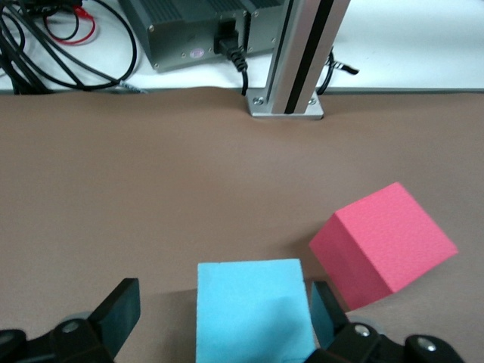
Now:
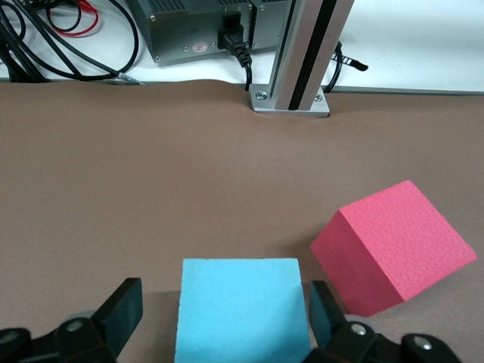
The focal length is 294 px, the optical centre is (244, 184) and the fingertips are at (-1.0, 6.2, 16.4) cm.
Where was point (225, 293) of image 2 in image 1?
[236, 292]
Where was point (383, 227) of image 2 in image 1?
[374, 227]
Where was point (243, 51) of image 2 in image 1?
[239, 57]
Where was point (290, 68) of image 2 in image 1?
[285, 76]
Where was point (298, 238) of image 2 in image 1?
[297, 237]
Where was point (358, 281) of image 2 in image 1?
[353, 276]
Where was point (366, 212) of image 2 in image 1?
[359, 213]
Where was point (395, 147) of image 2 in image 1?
[386, 146]
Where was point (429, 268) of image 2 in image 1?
[415, 263]
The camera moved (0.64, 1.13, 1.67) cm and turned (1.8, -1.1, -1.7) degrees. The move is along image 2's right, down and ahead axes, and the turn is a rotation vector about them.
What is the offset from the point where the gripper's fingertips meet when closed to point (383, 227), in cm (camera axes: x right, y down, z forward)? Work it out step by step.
Same point in image 1: (374, 227)
Lens distortion: small
With the camera's turn undone = (374, 227) rotated by (-1.8, 1.1, 1.7) degrees = (380, 241)
Shift in y = 241 − 227 = 14 px
Pixels from centre = 241 − 184 = 57 px
Depth = (focal length × move down − pixels from centre × move ahead) / shift = (294 × 1.13 − 57 × 1.67) / 14 = (332.22 − 95.19) / 14 = 237.03 / 14 = 16.9 cm
Right of the camera = (x − centre x) × depth / focal length = (383 − 244) × 16.9 / 294 = 8.0 cm
Down from the camera = (y − centre y) × depth / focal length = (227 − 184) × 16.9 / 294 = 2.5 cm
From the fingertips = (right, down, depth) − fingertips = (8.0, 2.5, 16.9) − (-1.0, 6.2, 16.4) = (9.0, -3.7, 0.5) cm
Between the fingers? no
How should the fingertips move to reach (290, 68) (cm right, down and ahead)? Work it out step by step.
Same point in image 1: (285, 76)
Lens distortion: small
With the camera's turn undone = (285, 76) rotated by (-1.8, 1.1, 1.7) degrees = (293, 87)
Shift in y = 87 − 68 = 19 px
Pixels from centre = 87 − 184 = -97 px
Depth = (focal length × move down − pixels from centre × move ahead) / shift = (294 × 1.13 − (-97) × 1.67) / 19 = (332.22 − (-161.99)) / 19 = 494.21 / 19 = 26.0 cm
Right of the camera = (x − centre x) × depth / focal length = (290 − 244) × 26.0 / 294 = 4.1 cm
Down from the camera = (y − centre y) × depth / focal length = (68 − 184) × 26.0 / 294 = -10.3 cm
From the fingertips = (right, down, depth) − fingertips = (4.1, -10.3, 26.0) − (-1.0, 6.2, 16.4) = (5.1, -16.5, 9.6) cm
Between the fingers? no
